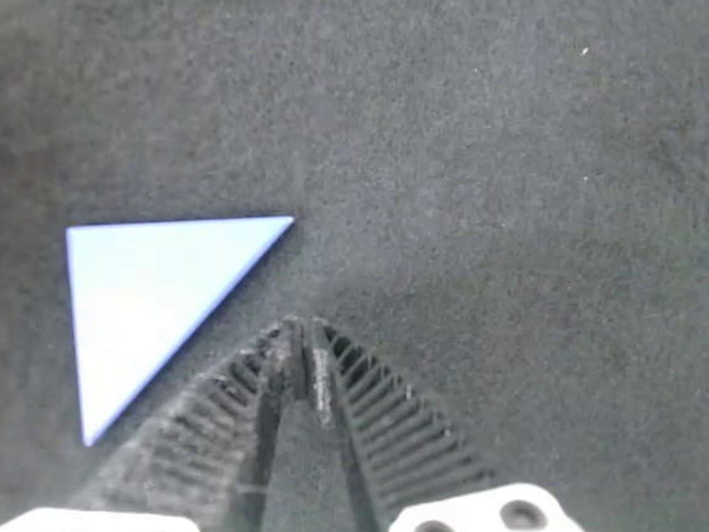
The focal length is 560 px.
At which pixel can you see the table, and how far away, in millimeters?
(557, 118), 145 millimeters

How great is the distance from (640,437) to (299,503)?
93 millimetres

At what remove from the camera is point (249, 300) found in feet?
0.454

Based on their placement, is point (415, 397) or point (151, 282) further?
point (151, 282)

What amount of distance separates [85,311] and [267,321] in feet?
0.132

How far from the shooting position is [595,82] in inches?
5.75

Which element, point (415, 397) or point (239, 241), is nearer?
point (415, 397)

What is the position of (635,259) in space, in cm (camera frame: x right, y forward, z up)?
(7.5, 15.0, 0.2)

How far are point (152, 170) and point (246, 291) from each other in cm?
3.6

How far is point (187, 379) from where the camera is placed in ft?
0.450

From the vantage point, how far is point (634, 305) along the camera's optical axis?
0.151 m

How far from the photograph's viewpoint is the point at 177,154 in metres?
0.135

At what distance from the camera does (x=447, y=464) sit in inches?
3.45

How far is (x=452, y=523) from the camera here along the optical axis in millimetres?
75

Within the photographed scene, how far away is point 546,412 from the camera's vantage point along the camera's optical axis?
0.149m

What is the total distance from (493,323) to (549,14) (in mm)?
80

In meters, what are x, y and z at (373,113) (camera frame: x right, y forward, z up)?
(0.005, 0.140, 0.038)

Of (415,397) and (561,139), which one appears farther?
(561,139)
